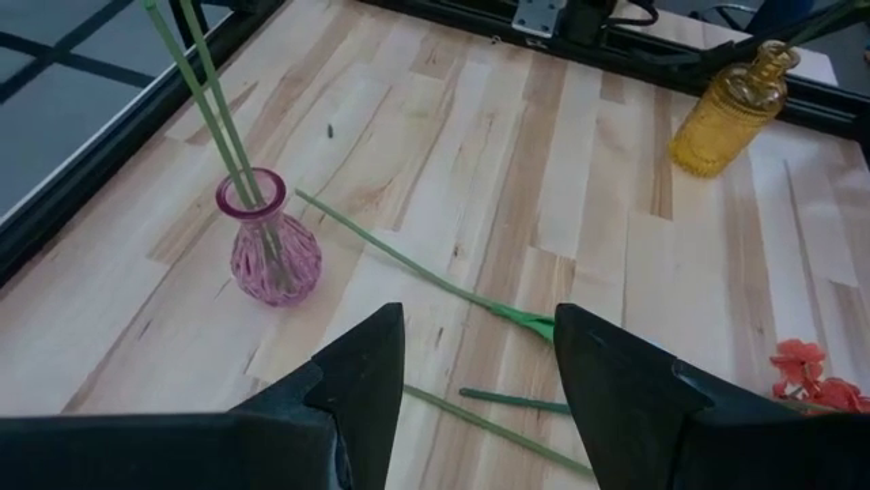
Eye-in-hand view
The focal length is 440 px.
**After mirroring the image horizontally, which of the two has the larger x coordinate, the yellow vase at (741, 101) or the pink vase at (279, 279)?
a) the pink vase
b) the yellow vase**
a) the pink vase

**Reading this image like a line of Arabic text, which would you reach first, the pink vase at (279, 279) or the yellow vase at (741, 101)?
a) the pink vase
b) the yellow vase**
b) the yellow vase

